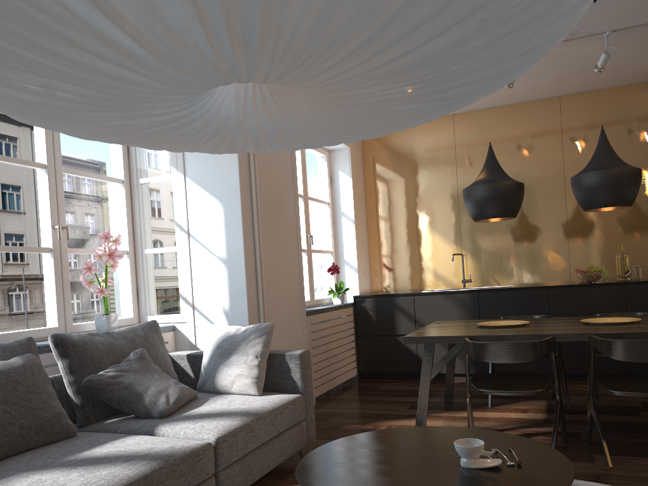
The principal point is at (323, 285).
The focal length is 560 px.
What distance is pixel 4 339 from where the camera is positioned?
10.5 feet

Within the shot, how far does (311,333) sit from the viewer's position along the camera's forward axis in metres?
4.86

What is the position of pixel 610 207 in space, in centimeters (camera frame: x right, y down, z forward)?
(191, -52, 373)

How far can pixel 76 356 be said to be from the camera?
9.46 ft

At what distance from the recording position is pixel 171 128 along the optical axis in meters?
1.32

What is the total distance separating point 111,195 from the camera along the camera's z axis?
2320cm

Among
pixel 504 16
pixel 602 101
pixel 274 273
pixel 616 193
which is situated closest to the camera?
pixel 504 16

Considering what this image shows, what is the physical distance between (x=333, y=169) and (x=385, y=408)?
9.22 feet

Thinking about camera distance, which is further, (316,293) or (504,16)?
(316,293)

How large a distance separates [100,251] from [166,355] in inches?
35.6

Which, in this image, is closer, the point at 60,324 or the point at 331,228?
the point at 60,324

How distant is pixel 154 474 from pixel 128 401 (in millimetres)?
811

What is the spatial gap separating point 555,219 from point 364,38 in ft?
17.6

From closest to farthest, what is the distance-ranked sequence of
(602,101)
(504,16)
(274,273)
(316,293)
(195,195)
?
(504,16)
(195,195)
(274,273)
(602,101)
(316,293)

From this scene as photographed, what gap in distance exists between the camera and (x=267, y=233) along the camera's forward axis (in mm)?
4222

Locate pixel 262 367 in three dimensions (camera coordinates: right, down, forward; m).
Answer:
(-0.36, 0.49, 3.28)

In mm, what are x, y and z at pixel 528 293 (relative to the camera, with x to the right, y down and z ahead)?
(1900, 77, 5211)

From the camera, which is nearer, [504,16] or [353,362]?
[504,16]

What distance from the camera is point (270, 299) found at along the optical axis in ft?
13.8

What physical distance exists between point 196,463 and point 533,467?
132 centimetres

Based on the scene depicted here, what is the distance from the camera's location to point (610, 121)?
5531 millimetres

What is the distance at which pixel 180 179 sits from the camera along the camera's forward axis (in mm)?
4068

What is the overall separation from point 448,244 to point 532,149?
130 centimetres
